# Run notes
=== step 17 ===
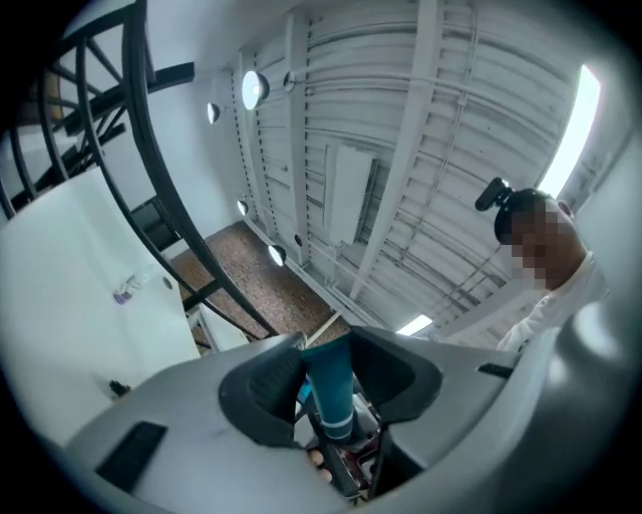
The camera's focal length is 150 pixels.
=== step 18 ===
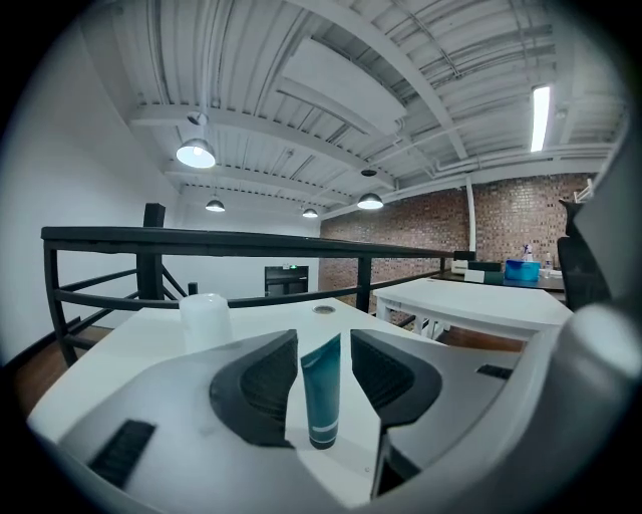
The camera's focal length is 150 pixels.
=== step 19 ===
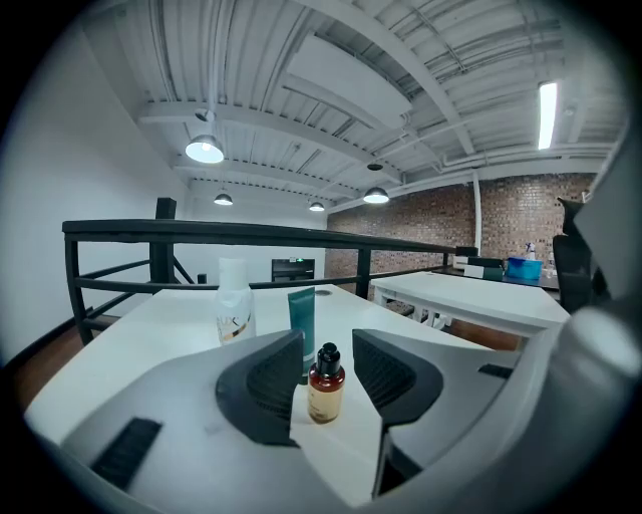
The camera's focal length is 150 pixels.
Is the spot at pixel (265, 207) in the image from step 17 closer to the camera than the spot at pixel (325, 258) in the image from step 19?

yes

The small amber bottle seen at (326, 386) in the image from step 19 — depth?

0.10m

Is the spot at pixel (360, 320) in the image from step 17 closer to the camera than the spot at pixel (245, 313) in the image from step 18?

no

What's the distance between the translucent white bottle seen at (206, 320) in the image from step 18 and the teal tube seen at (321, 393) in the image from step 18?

0.10m

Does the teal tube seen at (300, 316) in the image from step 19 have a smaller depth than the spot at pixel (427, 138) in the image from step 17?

yes

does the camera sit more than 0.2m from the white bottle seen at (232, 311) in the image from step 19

no

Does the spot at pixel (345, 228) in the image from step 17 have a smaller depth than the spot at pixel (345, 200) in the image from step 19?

yes

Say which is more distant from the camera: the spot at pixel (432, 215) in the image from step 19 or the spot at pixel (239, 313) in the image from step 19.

the spot at pixel (432, 215) in the image from step 19

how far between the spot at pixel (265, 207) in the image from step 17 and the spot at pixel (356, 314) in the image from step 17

4.17m

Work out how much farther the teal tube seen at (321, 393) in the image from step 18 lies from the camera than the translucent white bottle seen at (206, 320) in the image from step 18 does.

0.03m

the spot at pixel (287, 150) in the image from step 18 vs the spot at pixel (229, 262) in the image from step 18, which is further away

the spot at pixel (229, 262) in the image from step 18

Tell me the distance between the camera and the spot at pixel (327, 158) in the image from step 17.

1.94m

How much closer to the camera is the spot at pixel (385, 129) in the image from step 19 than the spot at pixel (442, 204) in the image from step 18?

0.68m

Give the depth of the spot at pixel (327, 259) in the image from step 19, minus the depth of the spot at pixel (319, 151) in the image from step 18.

4.16m

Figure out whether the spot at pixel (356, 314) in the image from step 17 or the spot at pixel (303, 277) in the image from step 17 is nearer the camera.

the spot at pixel (356, 314) in the image from step 17

